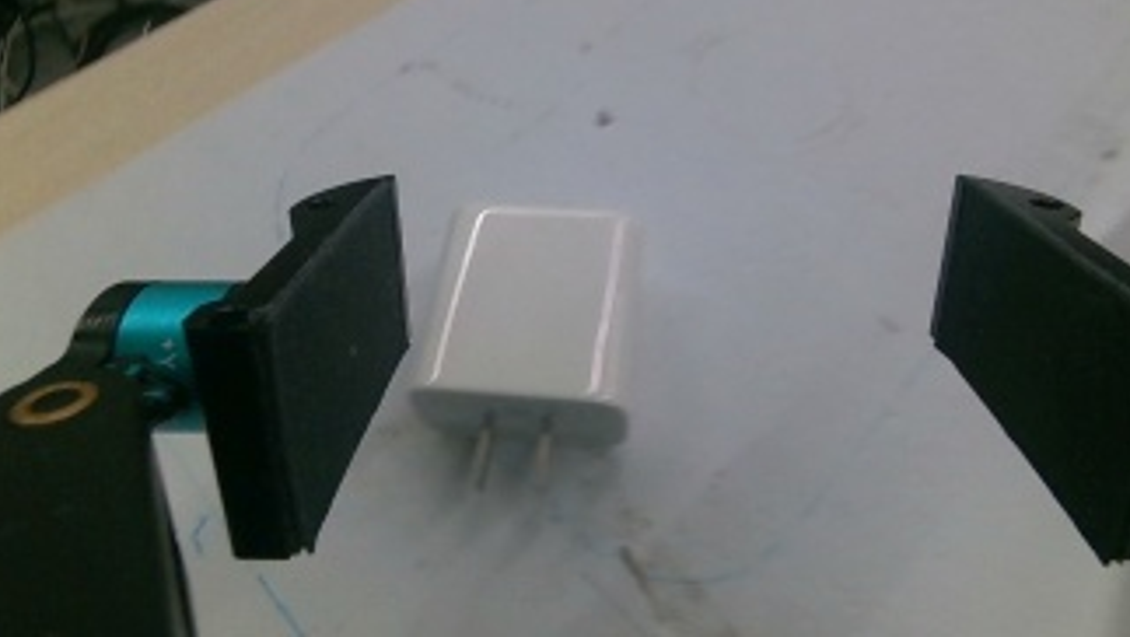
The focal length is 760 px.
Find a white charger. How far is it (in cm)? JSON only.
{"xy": [519, 372], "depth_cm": 15.5}
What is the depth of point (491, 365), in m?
0.156
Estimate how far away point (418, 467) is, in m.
0.171
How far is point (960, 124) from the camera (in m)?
0.228
